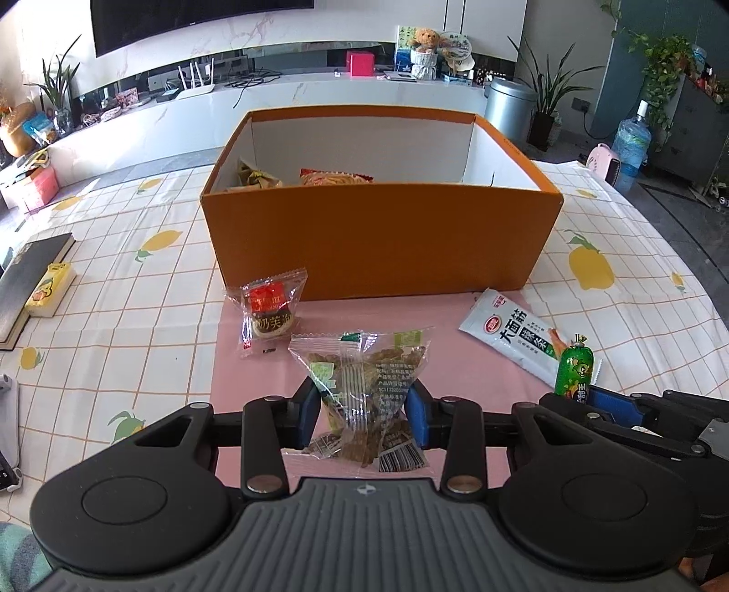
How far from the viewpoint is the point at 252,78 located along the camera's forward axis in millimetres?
1405

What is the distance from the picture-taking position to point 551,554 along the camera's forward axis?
1.54 inches

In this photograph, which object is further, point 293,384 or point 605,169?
point 605,169

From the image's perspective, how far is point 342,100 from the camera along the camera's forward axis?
1419 millimetres

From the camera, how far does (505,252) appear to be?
0.931 ft

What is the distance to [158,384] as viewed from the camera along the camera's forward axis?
0.236 meters

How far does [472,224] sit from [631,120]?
248.8cm

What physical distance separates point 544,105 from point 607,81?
29.63 inches

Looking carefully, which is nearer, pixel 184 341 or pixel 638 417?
pixel 638 417

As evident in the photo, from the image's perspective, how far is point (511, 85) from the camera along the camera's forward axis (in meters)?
1.281

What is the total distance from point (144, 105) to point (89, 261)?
1560mm

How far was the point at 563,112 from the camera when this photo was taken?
5.838 feet

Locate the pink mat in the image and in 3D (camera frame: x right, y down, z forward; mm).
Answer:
(255, 364), at (-87, 47, 257)

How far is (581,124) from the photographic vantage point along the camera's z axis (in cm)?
184.5

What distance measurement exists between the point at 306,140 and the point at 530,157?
1.675m

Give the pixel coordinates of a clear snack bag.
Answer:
(365, 392)

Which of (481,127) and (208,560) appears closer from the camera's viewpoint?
(208,560)

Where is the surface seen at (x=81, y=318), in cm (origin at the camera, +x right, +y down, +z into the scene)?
(-30.9, 1.5, 27.3)

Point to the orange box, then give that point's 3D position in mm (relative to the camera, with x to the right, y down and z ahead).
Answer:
[377,236], at (9, -52, 256)

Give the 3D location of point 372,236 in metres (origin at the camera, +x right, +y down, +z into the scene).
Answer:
(0.005, -0.052, 0.255)
